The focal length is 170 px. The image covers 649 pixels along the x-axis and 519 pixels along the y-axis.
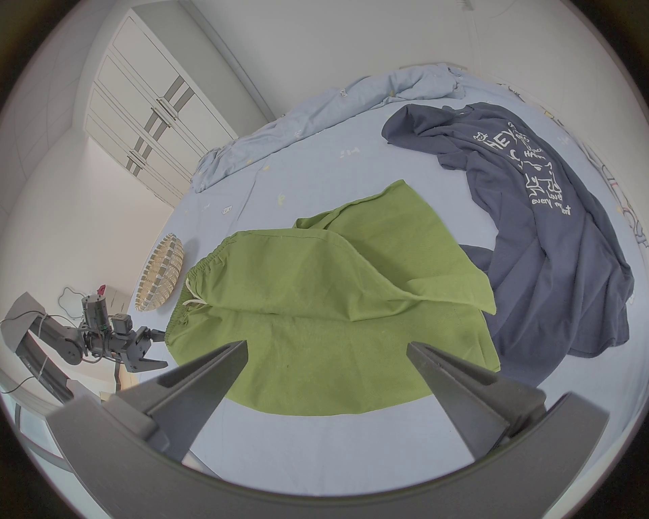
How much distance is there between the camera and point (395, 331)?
172mm

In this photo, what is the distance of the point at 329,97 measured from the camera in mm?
527

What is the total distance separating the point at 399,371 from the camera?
153 mm

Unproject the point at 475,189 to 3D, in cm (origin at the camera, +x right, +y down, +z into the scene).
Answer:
(23.2, -10.8, 20.6)

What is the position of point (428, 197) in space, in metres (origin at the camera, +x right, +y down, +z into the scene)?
(0.163, -0.097, 0.241)

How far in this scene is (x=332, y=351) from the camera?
19.1cm

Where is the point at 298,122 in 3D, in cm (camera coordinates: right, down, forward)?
(-9.6, -50.4, 54.1)

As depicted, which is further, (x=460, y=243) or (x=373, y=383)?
(x=460, y=243)

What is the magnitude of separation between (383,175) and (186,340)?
18.37 inches

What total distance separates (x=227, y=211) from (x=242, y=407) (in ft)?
1.687

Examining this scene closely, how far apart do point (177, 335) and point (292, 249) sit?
0.273 meters

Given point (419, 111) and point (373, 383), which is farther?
point (419, 111)

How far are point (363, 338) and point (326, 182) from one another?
1.016 ft

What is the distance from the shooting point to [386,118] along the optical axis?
417 millimetres

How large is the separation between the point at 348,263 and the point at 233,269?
21.6 cm

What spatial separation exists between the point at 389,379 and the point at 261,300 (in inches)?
7.39

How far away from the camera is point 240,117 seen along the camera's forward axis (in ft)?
3.309

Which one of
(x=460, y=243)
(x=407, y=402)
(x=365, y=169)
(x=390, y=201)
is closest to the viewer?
(x=407, y=402)

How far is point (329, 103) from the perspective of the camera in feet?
1.653

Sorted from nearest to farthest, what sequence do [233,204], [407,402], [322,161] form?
[407,402], [322,161], [233,204]

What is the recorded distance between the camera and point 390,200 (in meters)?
0.253

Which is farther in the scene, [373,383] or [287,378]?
[287,378]

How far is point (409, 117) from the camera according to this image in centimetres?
28.4
